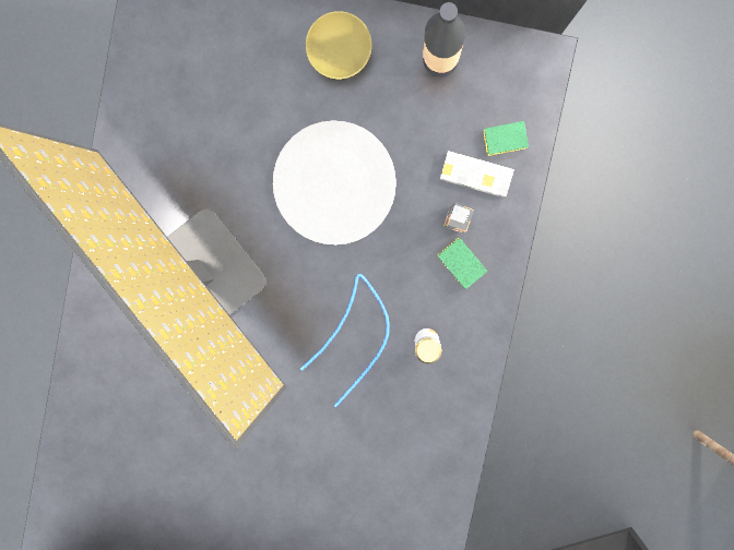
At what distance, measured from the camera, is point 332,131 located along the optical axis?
1.408 meters

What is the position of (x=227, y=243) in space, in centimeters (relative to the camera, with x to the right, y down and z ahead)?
(-30.3, -6.8, 144.1)

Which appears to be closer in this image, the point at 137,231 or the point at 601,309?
the point at 137,231

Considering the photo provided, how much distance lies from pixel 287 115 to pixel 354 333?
497 mm

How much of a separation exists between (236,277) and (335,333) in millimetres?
249

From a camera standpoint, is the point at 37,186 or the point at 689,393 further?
the point at 689,393

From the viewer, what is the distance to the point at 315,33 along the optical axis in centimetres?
138.9

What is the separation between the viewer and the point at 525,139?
1367mm

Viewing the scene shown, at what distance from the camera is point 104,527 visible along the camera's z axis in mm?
1511

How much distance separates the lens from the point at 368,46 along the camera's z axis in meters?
1.379

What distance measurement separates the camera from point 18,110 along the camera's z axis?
2.129m

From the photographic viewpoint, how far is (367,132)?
1400 millimetres

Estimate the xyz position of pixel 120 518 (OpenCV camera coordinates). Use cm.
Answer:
(-55.5, 55.2, 150.7)

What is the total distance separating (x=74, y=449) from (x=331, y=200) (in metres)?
0.805

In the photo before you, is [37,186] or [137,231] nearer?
[37,186]

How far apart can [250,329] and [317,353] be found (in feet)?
0.515

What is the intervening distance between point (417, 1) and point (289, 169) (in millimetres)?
601

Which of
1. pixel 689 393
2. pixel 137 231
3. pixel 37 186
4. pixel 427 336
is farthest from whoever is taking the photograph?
pixel 689 393

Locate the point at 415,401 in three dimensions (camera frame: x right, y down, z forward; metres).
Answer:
(0.108, 0.280, 1.445)

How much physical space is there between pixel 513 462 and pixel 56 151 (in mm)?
1606

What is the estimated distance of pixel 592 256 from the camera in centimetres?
203.5

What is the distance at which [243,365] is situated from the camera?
1206 mm

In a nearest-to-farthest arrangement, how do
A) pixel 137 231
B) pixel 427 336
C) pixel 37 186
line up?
pixel 37 186 → pixel 137 231 → pixel 427 336
